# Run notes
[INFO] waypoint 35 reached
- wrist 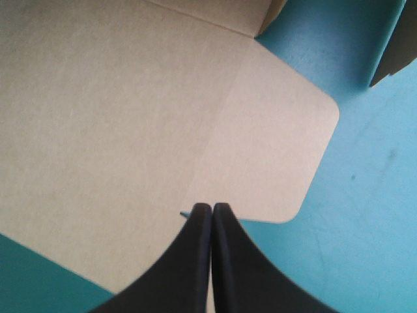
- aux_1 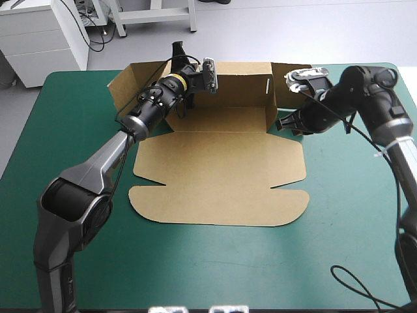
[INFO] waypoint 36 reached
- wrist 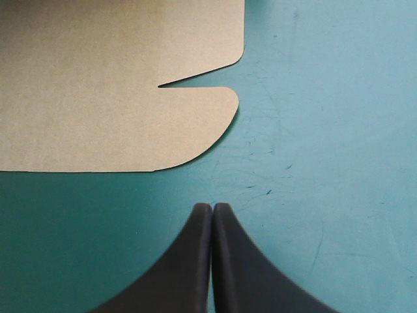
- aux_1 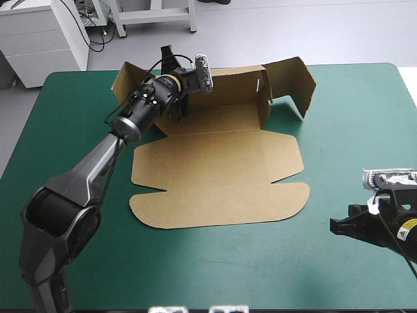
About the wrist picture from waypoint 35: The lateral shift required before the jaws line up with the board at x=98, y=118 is 11.1 cm to the left.
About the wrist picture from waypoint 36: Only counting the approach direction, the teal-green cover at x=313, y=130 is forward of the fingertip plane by 20.9 cm.
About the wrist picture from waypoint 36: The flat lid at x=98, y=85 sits 38.3 cm from the camera.
